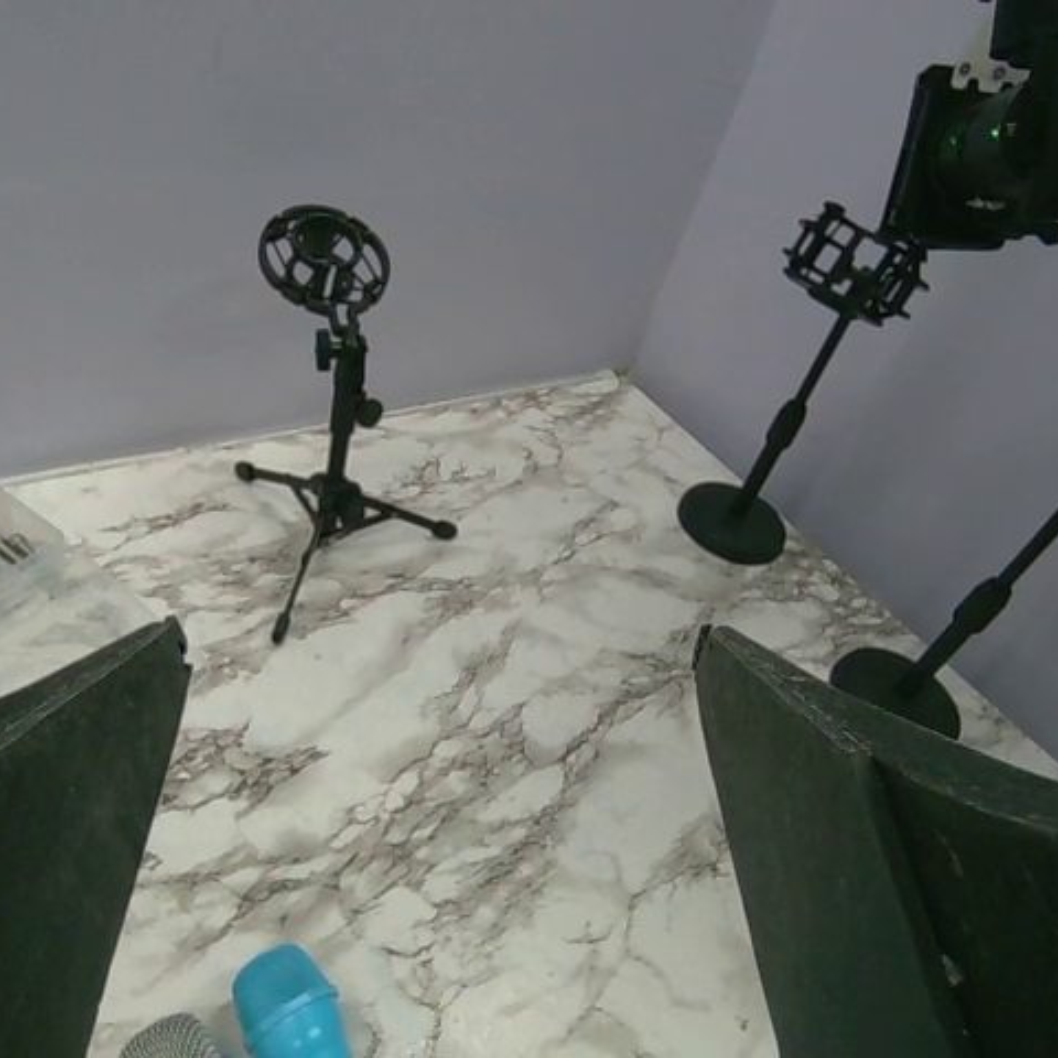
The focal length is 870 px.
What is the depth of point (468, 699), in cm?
63.5
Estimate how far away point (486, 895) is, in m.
0.528
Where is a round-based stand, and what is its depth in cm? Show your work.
Position in the image: (746, 538)
Edges: (681, 498), (782, 548)
Apparent size = √((782 - 681)² + (548 - 498)²) = 113 px
Real size ≈ 10.8 cm
Depth = focal length × real size / apparent size = 870 × 10.8 / 113 = 83.2 cm
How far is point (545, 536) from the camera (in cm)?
79.3
